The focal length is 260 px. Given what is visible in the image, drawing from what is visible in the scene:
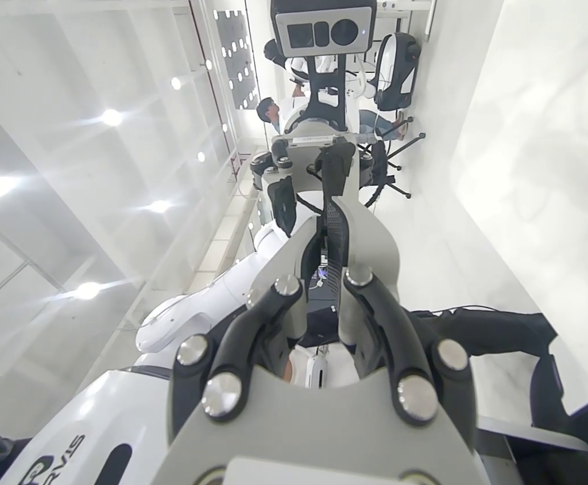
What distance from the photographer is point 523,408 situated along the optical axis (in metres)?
1.091

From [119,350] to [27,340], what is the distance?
1099 mm

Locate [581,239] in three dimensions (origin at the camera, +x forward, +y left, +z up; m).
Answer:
(0.199, -0.253, 0.003)

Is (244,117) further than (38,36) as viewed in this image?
Yes

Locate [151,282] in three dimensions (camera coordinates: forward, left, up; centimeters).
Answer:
(469.1, 234.0, -61.5)

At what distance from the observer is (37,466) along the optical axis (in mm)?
350

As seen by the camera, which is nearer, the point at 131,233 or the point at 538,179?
the point at 538,179

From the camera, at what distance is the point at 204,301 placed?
1.977 feet

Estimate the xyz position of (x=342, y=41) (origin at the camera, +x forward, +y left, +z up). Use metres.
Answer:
(0.158, -0.034, 0.139)

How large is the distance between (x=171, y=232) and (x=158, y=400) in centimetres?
505.2

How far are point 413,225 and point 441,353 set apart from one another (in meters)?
2.762

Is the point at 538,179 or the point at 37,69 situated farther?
the point at 37,69

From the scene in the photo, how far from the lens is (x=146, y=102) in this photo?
425.9cm

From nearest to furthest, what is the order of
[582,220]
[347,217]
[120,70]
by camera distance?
[347,217]
[582,220]
[120,70]

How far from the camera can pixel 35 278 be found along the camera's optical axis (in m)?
3.468

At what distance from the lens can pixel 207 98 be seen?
5467 millimetres

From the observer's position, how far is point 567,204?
0.684ft

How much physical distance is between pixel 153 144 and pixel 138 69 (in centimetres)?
115.4

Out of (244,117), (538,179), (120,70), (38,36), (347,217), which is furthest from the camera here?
(244,117)

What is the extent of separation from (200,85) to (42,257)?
402.8 cm

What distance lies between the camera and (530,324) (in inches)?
29.60

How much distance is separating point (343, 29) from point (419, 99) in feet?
8.862

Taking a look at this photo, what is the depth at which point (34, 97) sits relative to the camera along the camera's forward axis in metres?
3.087
